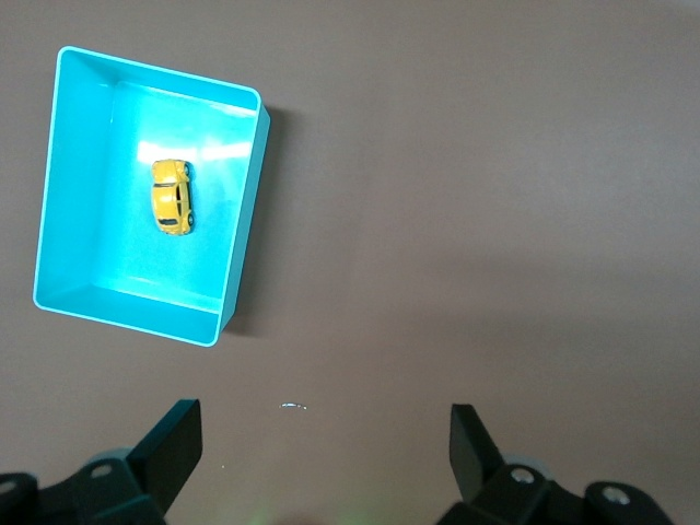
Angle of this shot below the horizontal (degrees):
81
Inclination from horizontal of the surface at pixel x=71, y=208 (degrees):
88
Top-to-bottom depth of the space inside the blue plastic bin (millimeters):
103
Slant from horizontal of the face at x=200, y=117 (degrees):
0
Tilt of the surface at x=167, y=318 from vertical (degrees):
3
